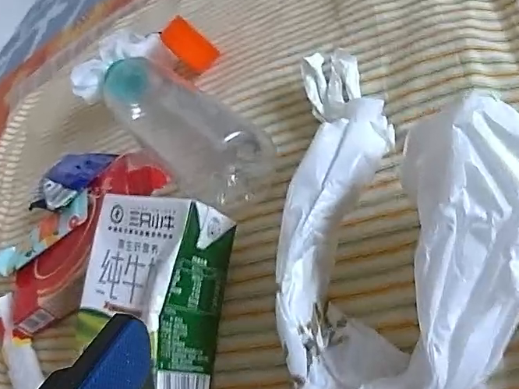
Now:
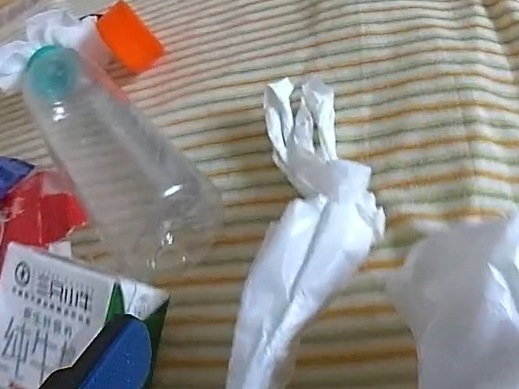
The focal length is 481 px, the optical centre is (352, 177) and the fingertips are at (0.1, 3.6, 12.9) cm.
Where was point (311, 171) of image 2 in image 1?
[340, 112]
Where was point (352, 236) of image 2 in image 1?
[369, 144]
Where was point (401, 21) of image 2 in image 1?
out of view
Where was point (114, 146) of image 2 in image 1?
[186, 119]
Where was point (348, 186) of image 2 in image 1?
[365, 111]
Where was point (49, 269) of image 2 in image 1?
[139, 205]
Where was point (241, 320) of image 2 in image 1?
[287, 209]
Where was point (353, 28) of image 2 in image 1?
[369, 9]
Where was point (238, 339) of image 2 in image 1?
[284, 221]
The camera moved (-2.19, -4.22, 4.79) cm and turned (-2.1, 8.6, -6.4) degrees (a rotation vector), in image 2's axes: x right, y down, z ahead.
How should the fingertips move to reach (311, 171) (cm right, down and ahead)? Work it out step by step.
In image 1: (340, 112)
Lens distortion: small
With the camera's turn undone = (340, 112) rotated by (2.1, -8.6, 6.4) degrees = (275, 88)
Disparity in y = 88 - 171 = -83 px
Pixels from centre = 88 - 177 = -89 px
Depth = (focal length · move down - pixels from centre · move ahead) / disparity = (481 · (-4.22) - (-89) · 4.79) / (-83) = (-2029.82 - (-426.31)) / (-83) = -1603.51 / (-83) = 19.3 cm
Right of the camera = (x - centre x) · depth / focal length = (311 - 352) · 19.3 / 481 = -1.6 cm
Down from the camera = (y - centre y) · depth / focal length = (171 - 177) · 19.3 / 481 = -0.2 cm
From the fingertips = (right, down, depth) - fingertips = (-1.6, -0.2, 19.3) - (0.1, 3.6, 12.9) = (-1.7, -3.8, 6.4) cm
Is that point where the fingertips would close? no
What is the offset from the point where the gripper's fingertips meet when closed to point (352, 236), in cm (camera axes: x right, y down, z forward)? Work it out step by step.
In image 1: (369, 144)
Lens distortion: small
With the camera's turn undone = (369, 144) rotated by (2.1, -8.6, 6.4) degrees = (301, 124)
Disparity in y = 124 - 236 = -112 px
Pixels from centre = 124 - 177 = -53 px
Depth = (focal length · move down - pixels from centre · move ahead) / disparity = (481 · (-4.22) - (-53) · 4.79) / (-112) = (-2029.82 - (-253.87)) / (-112) = -1775.95 / (-112) = 15.9 cm
Right of the camera = (x - centre x) · depth / focal length = (352 - 352) · 15.9 / 481 = 0.0 cm
Down from the camera = (y - centre y) · depth / focal length = (236 - 177) · 15.9 / 481 = 2.0 cm
From the fingertips = (right, down, depth) - fingertips = (0.0, 2.0, 15.9) - (0.1, 3.6, 12.9) = (-0.1, -1.6, 3.0) cm
Is that point where the fingertips would close? no
